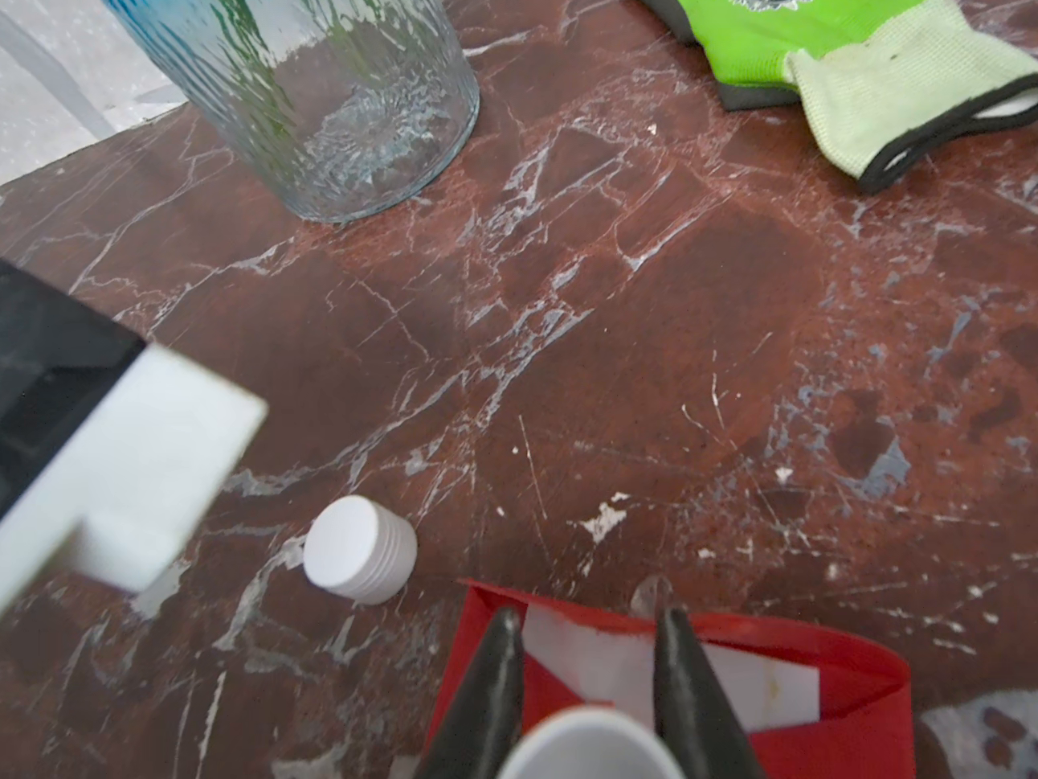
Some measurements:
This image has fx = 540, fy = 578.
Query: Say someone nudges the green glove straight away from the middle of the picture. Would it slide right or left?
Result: Right.
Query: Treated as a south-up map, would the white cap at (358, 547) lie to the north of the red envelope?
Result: No.
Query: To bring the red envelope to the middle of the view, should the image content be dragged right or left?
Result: Left.
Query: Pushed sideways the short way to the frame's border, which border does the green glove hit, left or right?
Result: Right.
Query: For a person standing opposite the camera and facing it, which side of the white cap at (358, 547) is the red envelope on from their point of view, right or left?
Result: Left.
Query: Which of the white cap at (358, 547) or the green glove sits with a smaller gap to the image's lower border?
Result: The white cap.
